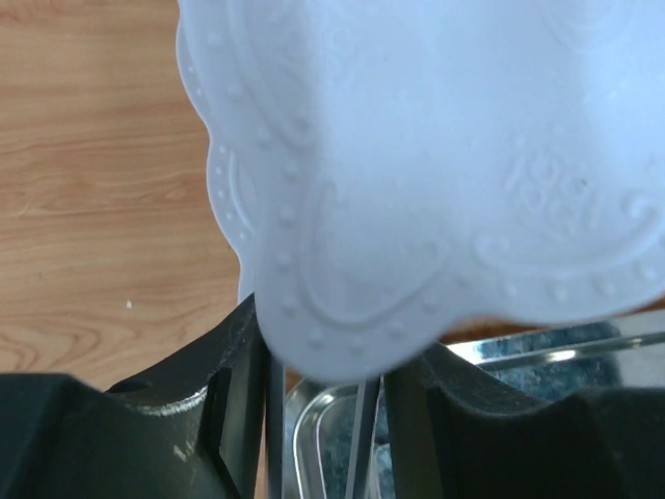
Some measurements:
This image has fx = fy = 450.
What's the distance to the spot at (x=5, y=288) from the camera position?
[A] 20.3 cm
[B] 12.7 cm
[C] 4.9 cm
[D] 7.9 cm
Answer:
A
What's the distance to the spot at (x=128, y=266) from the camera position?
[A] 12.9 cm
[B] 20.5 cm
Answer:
B
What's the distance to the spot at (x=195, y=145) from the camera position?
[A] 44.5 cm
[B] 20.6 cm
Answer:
B
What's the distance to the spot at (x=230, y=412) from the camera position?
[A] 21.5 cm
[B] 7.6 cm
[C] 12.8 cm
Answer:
B
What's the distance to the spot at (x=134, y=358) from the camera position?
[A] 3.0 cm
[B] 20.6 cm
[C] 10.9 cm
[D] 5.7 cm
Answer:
B
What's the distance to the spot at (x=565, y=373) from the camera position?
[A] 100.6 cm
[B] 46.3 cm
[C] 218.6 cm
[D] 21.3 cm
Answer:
D
